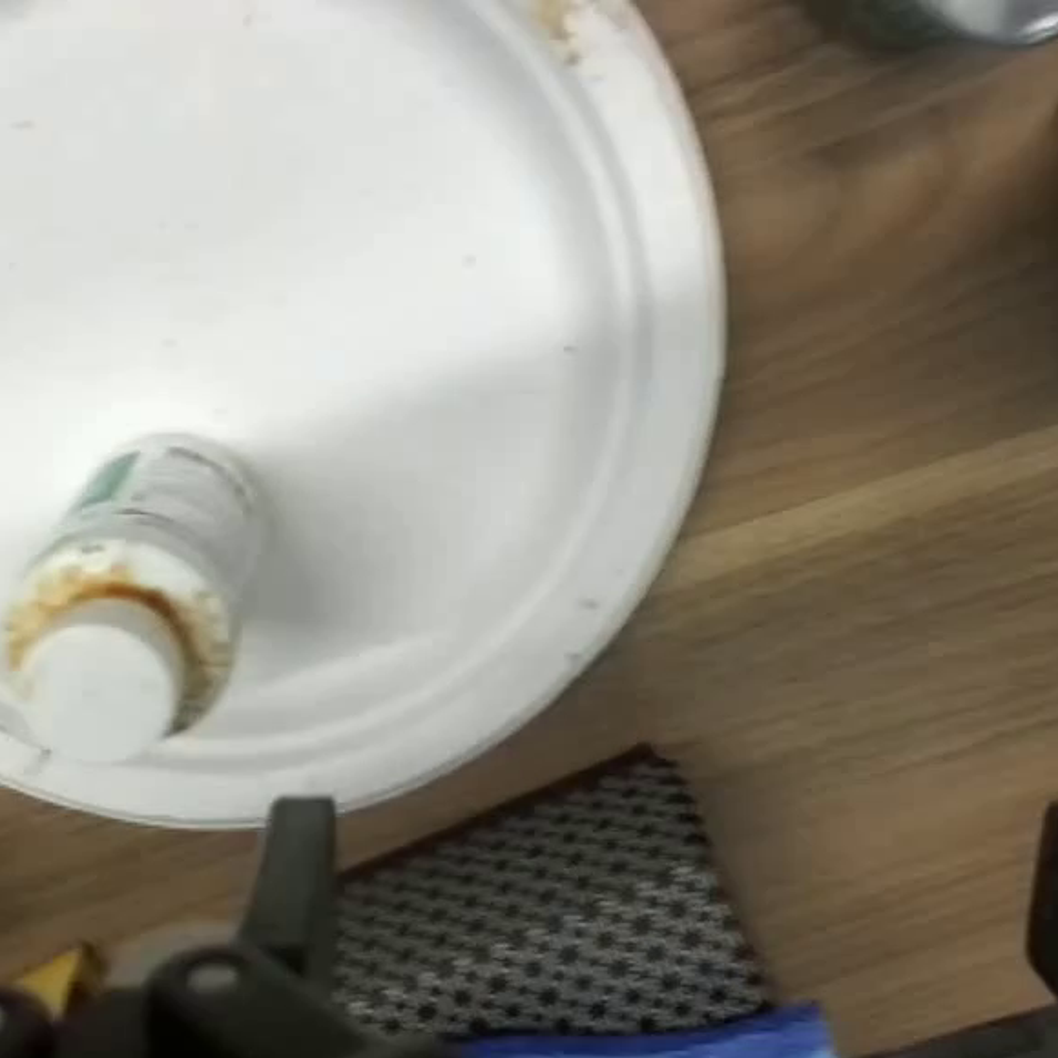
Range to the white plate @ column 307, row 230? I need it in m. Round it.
0.28
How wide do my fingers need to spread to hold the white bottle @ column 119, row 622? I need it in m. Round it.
0.04
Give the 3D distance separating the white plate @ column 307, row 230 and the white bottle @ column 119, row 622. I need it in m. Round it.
0.11
